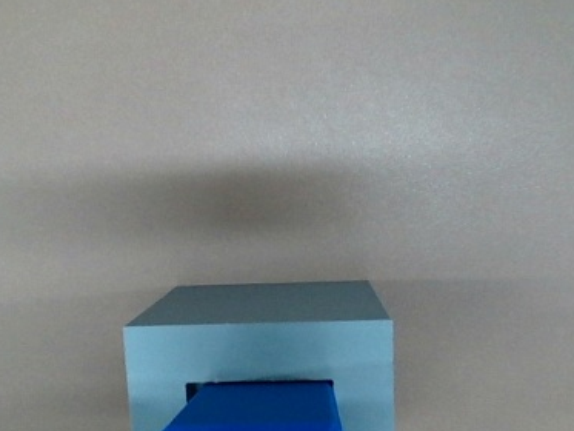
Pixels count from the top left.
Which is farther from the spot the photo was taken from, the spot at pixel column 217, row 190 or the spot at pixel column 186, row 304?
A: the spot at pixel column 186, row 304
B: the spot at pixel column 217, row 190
B: the spot at pixel column 217, row 190
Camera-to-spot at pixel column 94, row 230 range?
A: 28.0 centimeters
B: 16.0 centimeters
A: 28.0 centimeters
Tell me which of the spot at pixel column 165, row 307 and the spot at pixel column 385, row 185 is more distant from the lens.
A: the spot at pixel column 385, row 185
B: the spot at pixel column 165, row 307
A: the spot at pixel column 385, row 185
